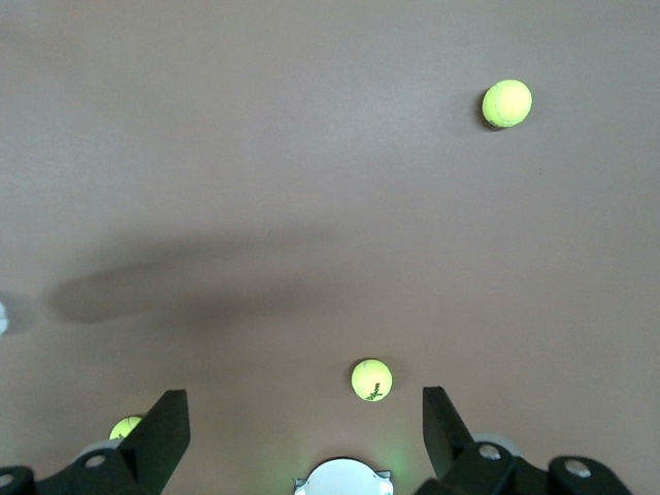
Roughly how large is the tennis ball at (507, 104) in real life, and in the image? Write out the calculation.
True size ≈ 6.5 cm
Opposite edges: (507, 79), (507, 127)
Apparent size = 127 - 79 = 48 px
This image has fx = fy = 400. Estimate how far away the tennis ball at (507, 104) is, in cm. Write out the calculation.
Depth = focal length * true size / apparent size = 400 * 6.5 / 48 = 54.2 cm
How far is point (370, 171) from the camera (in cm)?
63.8
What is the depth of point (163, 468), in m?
0.134
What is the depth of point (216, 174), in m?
0.642
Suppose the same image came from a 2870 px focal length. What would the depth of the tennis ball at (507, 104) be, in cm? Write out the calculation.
Depth = focal length * true size / apparent size = 2870 * 6.5 / 48 = 388.6 cm
